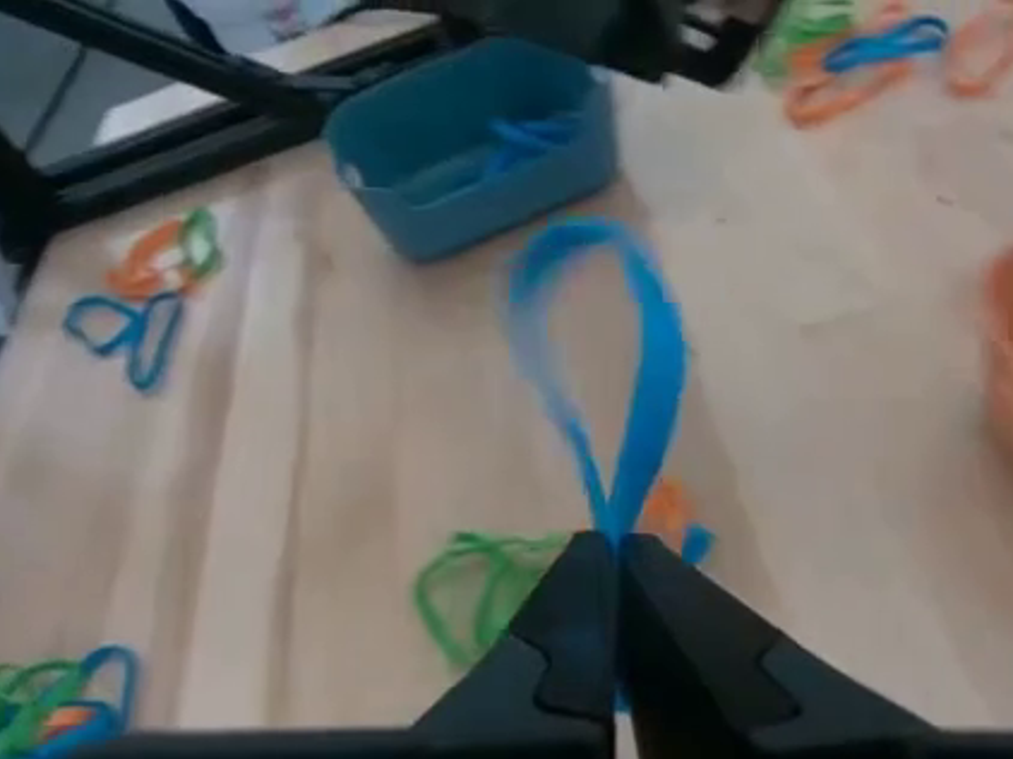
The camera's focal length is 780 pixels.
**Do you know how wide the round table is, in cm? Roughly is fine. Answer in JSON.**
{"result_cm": null}

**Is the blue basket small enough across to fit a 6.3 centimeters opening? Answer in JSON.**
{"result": false}

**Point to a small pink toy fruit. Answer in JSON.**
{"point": null}

